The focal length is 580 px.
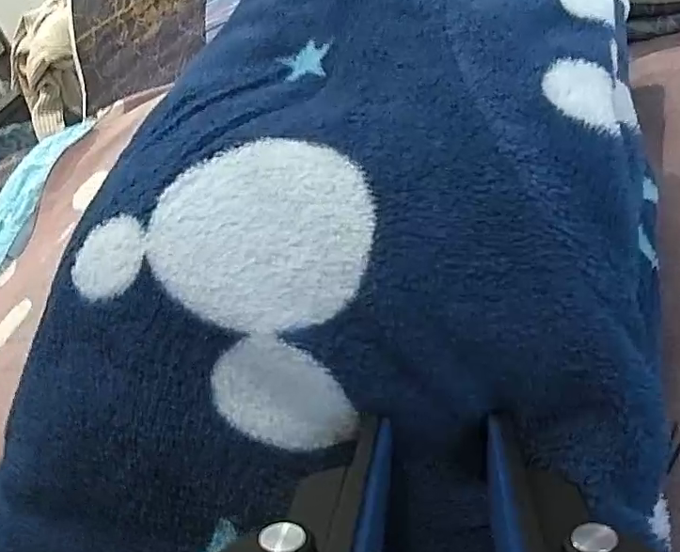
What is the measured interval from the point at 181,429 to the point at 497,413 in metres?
0.065

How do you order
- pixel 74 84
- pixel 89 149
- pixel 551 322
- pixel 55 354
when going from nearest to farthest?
pixel 551 322 → pixel 55 354 → pixel 89 149 → pixel 74 84

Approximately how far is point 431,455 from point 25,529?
0.100 metres

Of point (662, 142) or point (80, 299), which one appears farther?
point (662, 142)

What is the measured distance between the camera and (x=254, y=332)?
11.7 centimetres

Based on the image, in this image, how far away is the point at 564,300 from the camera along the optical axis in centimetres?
10.3

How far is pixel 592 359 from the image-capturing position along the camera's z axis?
0.100 metres

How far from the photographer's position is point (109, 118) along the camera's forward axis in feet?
3.023

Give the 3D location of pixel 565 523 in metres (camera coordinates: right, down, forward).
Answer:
(0.033, 0.037, 0.077)

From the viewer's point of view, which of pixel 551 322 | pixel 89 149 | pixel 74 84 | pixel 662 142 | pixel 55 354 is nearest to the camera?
pixel 551 322

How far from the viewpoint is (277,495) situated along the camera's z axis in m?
0.112

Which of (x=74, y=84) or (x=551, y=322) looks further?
(x=74, y=84)

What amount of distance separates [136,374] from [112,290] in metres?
0.020

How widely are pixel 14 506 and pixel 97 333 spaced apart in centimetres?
5.1

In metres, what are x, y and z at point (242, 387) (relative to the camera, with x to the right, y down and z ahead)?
(-0.020, 0.023, 0.118)

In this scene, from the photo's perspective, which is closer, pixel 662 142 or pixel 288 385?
pixel 288 385

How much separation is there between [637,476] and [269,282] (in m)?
0.080

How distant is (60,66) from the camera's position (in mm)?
1400

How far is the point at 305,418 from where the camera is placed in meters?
0.114

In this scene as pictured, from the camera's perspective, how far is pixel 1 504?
4.81 inches

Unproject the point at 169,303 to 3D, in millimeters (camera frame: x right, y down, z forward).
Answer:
(-37, 6, 121)

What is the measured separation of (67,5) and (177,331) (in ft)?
5.535

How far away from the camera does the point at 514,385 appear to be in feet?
0.341
